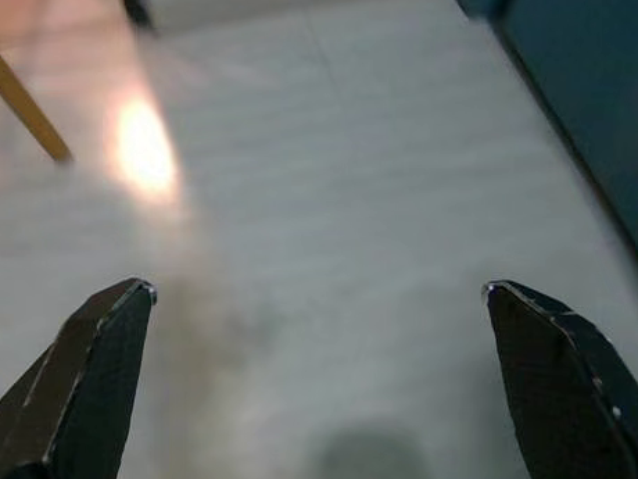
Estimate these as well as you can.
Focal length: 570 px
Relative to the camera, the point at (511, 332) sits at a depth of 10.5 centimeters.
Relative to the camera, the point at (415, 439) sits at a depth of 56.3 centimeters.
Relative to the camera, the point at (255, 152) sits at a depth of 75.3 centimeters.
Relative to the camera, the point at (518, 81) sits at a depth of 82.9 centimeters.
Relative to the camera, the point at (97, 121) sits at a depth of 75.0 centimeters.
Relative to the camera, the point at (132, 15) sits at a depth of 81.0 centimeters.
